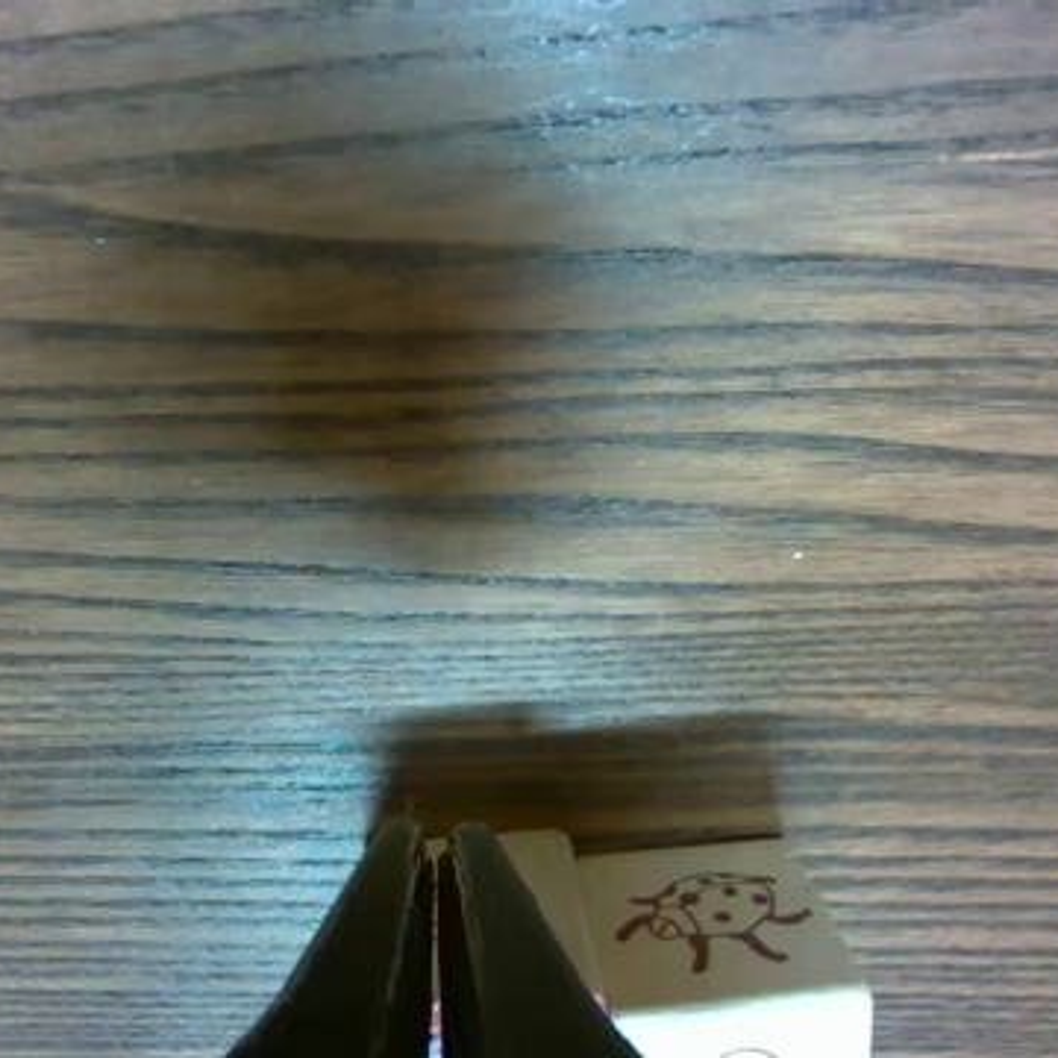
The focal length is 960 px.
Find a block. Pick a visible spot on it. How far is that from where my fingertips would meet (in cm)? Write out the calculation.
Where the fingertips would meet: pixel (427, 875), depth ≈ 9.5 cm
Block: pixel (727, 968), depth ≈ 11.3 cm
Forward = object depth − fingertip depth = 11.3 − 9.5 = 1.8 cm
Right of the fingertips ≈ 3.6 cm
Down from the fingertips ≈ 1.8 cm
Distance = √(forward² + right² + down²) = √(1.8² + 3.6² + 1.8²) = 4.4 cm
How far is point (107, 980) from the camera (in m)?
0.144
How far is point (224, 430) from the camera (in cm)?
11.9
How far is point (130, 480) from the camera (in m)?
0.121
